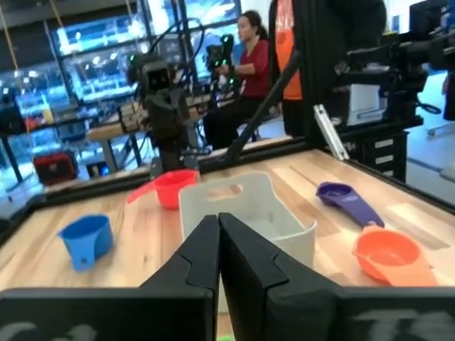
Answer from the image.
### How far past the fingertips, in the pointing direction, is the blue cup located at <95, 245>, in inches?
Looks like 11.9 in.

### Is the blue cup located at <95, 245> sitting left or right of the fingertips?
The answer is left.

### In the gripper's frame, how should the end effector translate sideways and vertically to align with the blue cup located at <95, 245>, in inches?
It's 6.0 in to the left and 8.1 in down in the gripper's frame.

